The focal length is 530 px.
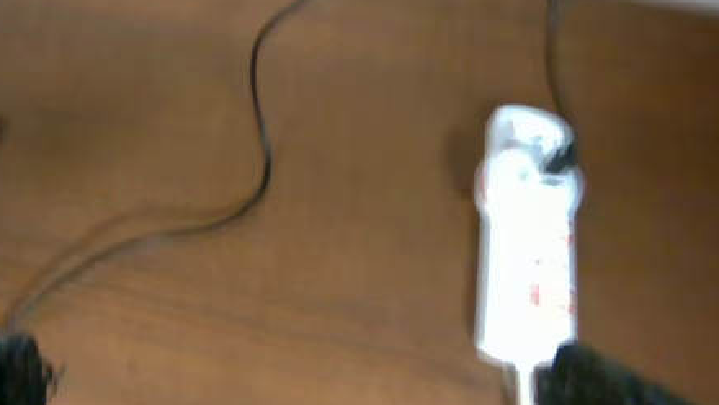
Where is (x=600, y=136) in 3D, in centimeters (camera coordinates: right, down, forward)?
(21.6, -6.1, 50.3)

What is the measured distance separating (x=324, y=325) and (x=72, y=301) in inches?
7.32

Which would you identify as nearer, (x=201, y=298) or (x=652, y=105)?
(x=201, y=298)

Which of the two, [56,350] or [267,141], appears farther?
[267,141]

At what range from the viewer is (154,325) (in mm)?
376

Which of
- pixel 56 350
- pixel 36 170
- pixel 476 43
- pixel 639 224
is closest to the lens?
pixel 56 350

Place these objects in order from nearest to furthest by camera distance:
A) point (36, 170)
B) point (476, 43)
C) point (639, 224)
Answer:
1. point (36, 170)
2. point (639, 224)
3. point (476, 43)

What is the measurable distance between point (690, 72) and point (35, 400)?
61.8 centimetres

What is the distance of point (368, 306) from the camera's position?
0.410 metres

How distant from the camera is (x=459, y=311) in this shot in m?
0.421

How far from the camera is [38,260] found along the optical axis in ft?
1.235

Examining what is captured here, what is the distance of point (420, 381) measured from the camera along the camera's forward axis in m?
0.397

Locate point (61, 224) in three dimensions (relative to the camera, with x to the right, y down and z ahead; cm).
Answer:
(-23.2, 1.8, 38.9)

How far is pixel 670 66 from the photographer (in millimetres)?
548

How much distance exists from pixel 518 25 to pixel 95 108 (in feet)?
1.345

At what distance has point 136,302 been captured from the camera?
38.0 centimetres

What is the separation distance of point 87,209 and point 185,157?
8.7cm

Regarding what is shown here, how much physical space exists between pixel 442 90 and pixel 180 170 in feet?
0.804

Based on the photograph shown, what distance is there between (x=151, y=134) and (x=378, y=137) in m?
0.194

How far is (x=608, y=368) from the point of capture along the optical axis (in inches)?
3.35

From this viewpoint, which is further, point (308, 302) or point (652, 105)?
point (652, 105)

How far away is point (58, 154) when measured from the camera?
0.408m

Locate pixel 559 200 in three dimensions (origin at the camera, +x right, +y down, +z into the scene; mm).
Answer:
(147, -3, 413)
